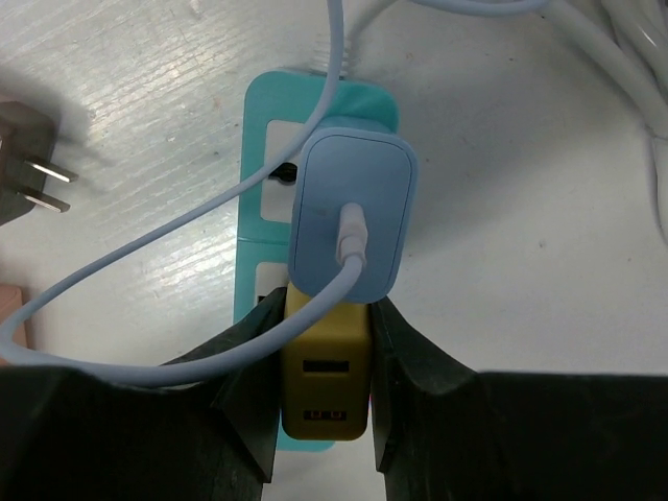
**Question:** How far does the surface at (44, 116) lie from the point of view of this shot?
**Answer:** The surface at (44, 116) lies at roughly 136 millimetres from the camera.

**Question:** Any idea how far the surface at (162, 317) is from the surface at (428, 71)?
**Answer:** The direct distance between the surface at (162, 317) and the surface at (428, 71) works out to 143 millimetres.

**Question:** The surface at (138, 270) is how far from the camera?
**Answer:** The distance from the camera to the surface at (138, 270) is 164 millimetres.

